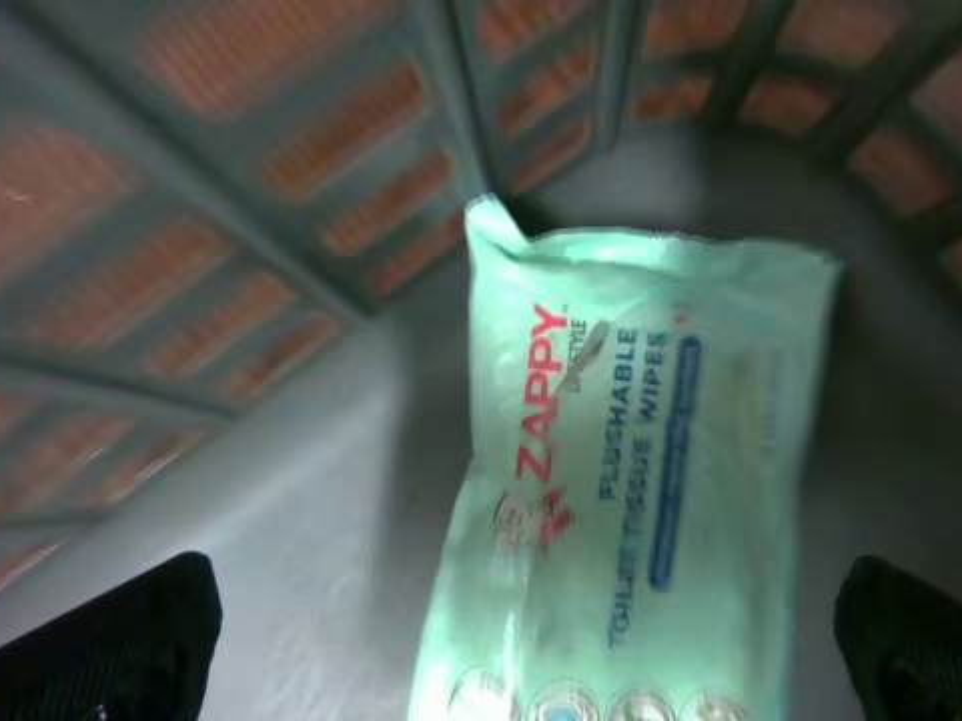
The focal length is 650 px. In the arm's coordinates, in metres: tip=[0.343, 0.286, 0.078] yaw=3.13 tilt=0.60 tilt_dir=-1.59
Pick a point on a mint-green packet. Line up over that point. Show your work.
Mint-green packet: pixel (610, 617)
Where the gripper would land: (517, 555)
Error right in the image ≈ 0.018 m
Error up in the image ≈ -0.012 m
Image right, in the arm's axes = (cos(yaw), sin(yaw)) = (cos(3.13), sin(3.13)) = (-1.000, 0.012)
Image up, in the arm's axes = (-sin(yaw), cos(yaw)) = (-0.012, -1.000)
Move = error right × image right + error up × image up = 0.018 × (-1.000, 0.012) + (-0.012) × (-0.012, -1.000) = (-0.018, 0.012) m
Target = tip + move = (0.343, 0.286) + (-0.018, 0.012) = (0.325, 0.298) m
Length of the move = √((-0.018)² + 0.012²) = 0.022 m
Lined up already (within 0.02 m)? 0.022 ≥ 0.02, so no
